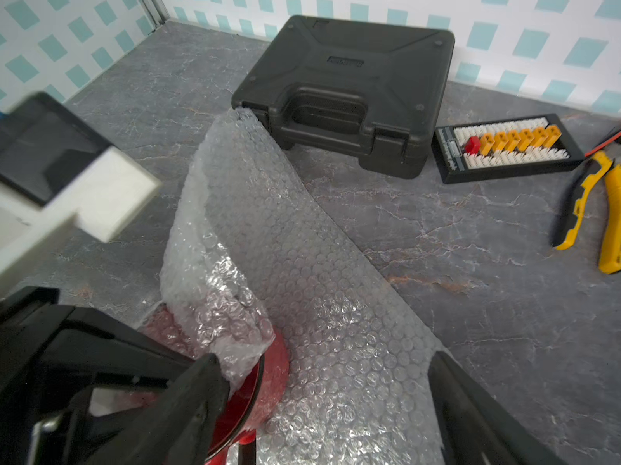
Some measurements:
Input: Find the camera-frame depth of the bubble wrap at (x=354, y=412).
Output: Along the camera's viewing axis, the bubble wrap at (x=354, y=412) is 21.2 centimeters out.
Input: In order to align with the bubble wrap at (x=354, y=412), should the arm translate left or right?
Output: To line up with the bubble wrap at (x=354, y=412), the gripper must shift right.
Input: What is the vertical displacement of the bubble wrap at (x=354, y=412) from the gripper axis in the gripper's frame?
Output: In end-effector coordinates, the vertical delta from the gripper's pointing axis to the bubble wrap at (x=354, y=412) is 13.4 centimeters down.
